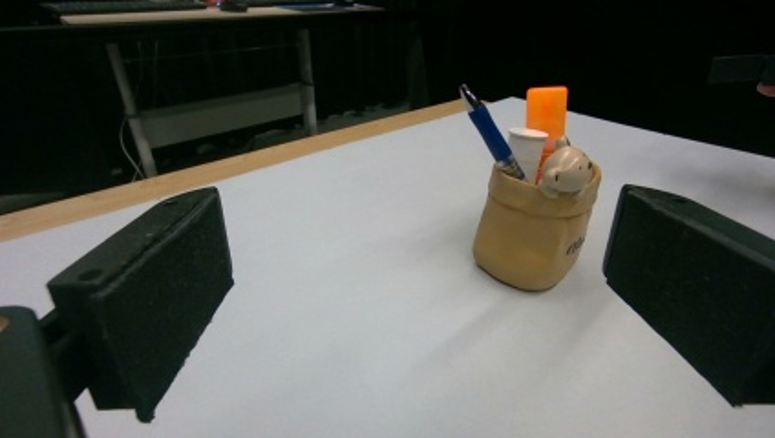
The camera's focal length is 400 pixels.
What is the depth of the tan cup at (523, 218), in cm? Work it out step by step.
Actual size ≈ 6.9 cm
Endpoints: (484, 208), (585, 234)
Apparent size = sqrt((585 - 484)^2 + (234 - 208)^2) = 104 px
Depth = focal length * actual size / apparent size = 400 * 6.9 / 104 = 26.5 cm
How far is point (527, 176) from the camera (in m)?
0.272
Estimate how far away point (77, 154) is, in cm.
152.2
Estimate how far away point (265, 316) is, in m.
0.253
